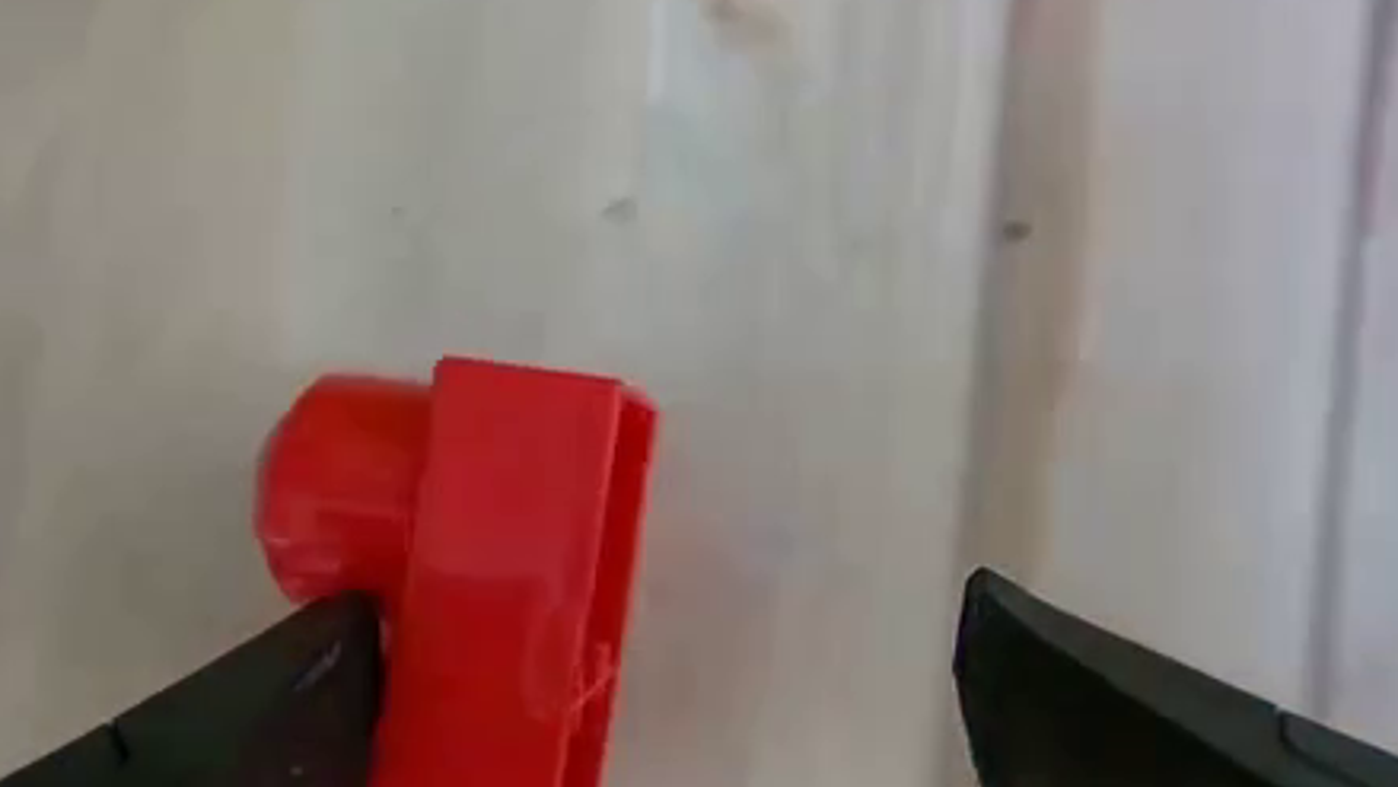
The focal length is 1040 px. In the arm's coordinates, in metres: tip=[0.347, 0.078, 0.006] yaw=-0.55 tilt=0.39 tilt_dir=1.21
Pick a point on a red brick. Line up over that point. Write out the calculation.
Red brick: pixel (469, 734)
Going straight down, the gripper lands at: (688, 611)
Offset right in the picture ~ -0.020 m
Offset up in the picture ~ -0.008 m
Picture right, in the arm's axes = (cos(yaw), sin(yaw)) = (cos(-0.55), sin(-0.55)) = (0.853, -0.523)
Picture up, in the arm's axes = (-sin(yaw), cos(yaw)) = (0.523, 0.853)
Move = offset right * picture right + offset up * picture up = -0.020 * (0.853, -0.523) + (-0.008) * (0.523, 0.853) = (-0.021, 0.004) m
New position = tip + move = (0.347, 0.078) + (-0.021, 0.004) = (0.326, 0.082) m
Length of the move = sqrt((-0.021)**2 + 0.004**2) = 0.021 m
Lined up already (within 0.02 m)? 0.021 >= 0.02, so no
